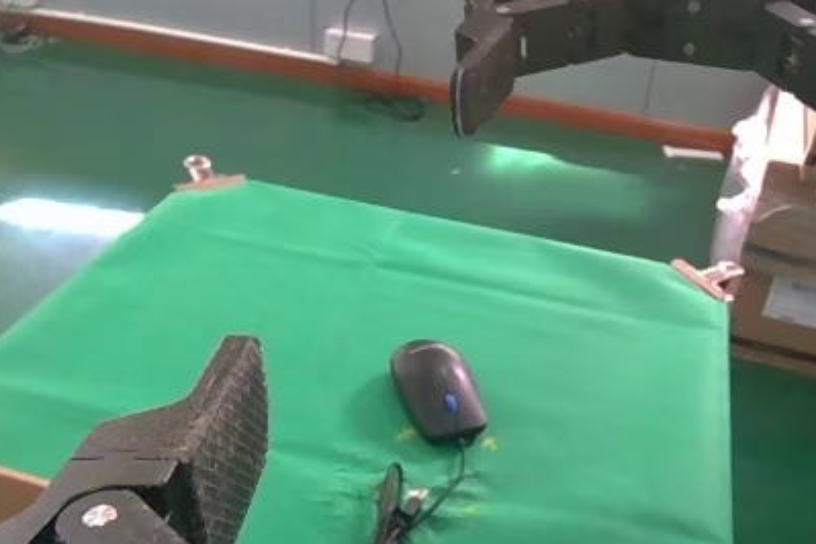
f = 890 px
| the mouse located at [442, 389] span across | 0.059 meters |
